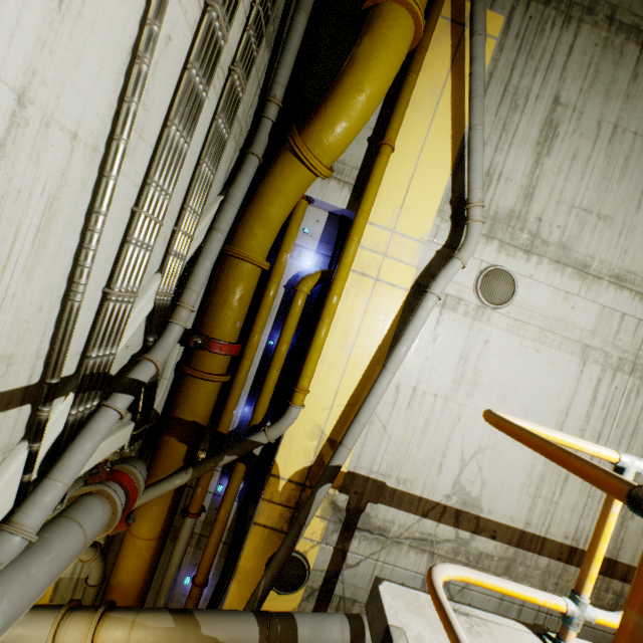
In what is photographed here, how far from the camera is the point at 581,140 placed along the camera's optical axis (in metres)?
6.13

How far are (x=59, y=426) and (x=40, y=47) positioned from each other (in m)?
3.01

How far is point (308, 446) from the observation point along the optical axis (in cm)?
595

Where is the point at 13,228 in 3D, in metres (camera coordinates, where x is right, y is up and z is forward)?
(-2.00, 0.60, 2.09)

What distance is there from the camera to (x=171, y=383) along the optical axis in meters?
5.79

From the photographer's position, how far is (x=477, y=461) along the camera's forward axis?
6.12 m

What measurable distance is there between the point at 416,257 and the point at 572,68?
4.68m

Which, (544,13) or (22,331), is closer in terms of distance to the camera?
(22,331)

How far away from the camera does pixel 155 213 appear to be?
3.38 metres

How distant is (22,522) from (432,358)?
5.78 metres

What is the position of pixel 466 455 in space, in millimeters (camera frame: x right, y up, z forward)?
(2757, -2547, 6105)

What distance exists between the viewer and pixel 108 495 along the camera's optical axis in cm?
386

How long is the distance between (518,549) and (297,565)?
4.24 m

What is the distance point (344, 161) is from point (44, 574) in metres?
6.67

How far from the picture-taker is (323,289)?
6.29 meters

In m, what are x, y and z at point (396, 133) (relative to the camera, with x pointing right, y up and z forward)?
(1.30, 3.26, 5.57)

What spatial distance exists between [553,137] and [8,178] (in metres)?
7.98

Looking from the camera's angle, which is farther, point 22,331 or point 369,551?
point 369,551

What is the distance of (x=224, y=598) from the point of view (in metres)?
6.19

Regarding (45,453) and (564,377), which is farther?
(564,377)

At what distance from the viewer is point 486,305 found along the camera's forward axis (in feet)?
19.8

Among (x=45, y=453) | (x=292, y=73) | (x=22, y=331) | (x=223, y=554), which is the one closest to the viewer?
(x=22, y=331)

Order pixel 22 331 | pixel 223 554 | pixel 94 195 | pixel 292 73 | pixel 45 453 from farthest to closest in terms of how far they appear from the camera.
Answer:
pixel 223 554 > pixel 292 73 > pixel 45 453 > pixel 94 195 > pixel 22 331
